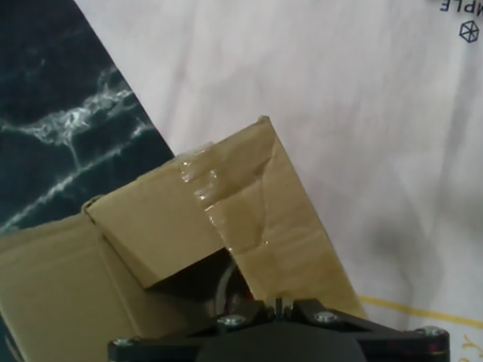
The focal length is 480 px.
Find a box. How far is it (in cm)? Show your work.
Location: (77, 272)
Endpoints: (17, 346), (315, 215)
Size in pixels = sqrt((315 - 17)^2 + (346 - 215)^2) = 326 px
Real size ≈ 14.1 cm
Distance from the camera = focal length * real size / size in pixels = 480 * 14.1 / 326 = 20.8 cm
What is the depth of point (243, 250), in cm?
22.0
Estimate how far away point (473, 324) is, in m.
0.376
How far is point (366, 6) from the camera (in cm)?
39.3
